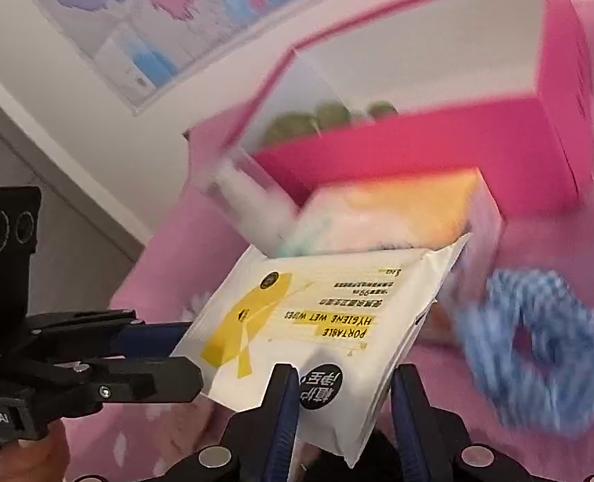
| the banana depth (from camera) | No banana in view |
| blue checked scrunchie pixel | (544, 349) |
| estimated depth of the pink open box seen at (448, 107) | 18.9 cm |
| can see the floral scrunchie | No |
